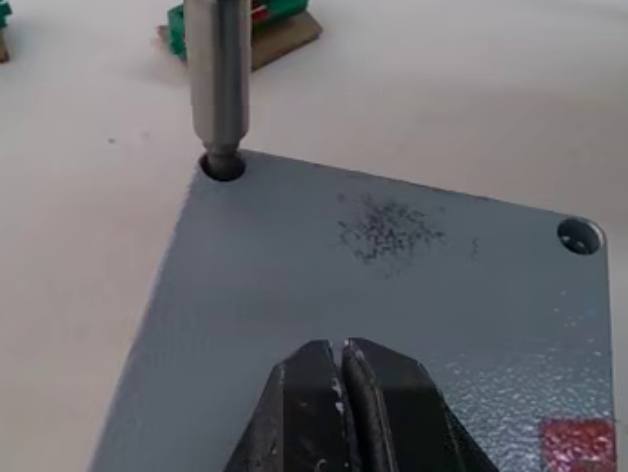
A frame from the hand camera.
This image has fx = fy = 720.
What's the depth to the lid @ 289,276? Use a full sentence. The range from the camera to the lid @ 289,276 is 4.5in.
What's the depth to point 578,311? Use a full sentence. The range from the camera to point 578,311 is 4.6in.
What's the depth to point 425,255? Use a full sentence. The range from the camera to point 425,255 is 4.7in.
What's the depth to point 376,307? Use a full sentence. The range from the camera to point 376,307 is 4.4in.
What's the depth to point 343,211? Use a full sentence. The range from the camera to point 343,211 is 4.8in.
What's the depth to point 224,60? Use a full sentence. The range from the camera to point 224,60 is 4.1in.
